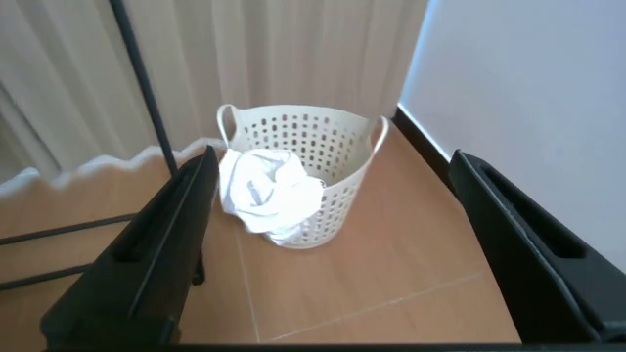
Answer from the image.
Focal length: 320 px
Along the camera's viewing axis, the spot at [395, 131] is 59.5 inches out.
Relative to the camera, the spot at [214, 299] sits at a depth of 35.3 inches.
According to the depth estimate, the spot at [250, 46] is 44.0 inches from the camera.
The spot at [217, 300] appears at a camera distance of 35.3 inches.
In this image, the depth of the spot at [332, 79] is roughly 51.4 inches.
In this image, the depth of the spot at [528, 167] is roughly 36.8 inches.
